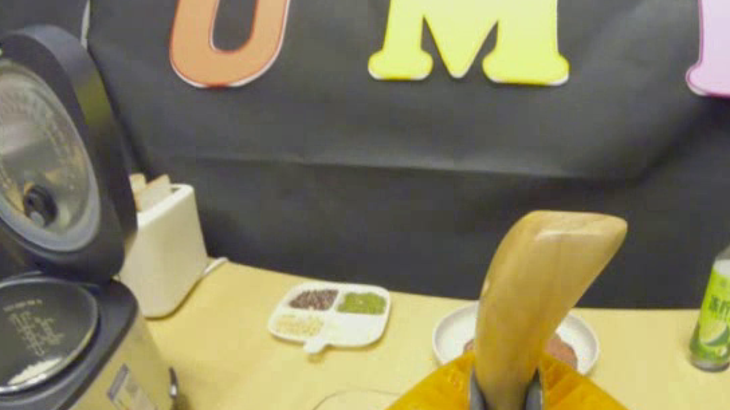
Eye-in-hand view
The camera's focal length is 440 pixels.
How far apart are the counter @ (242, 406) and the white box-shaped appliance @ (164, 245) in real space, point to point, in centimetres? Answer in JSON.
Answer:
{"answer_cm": 30}
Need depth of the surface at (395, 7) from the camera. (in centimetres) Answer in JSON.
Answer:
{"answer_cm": 71}
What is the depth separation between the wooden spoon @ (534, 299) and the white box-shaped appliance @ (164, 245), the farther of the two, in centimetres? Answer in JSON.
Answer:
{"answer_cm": 50}
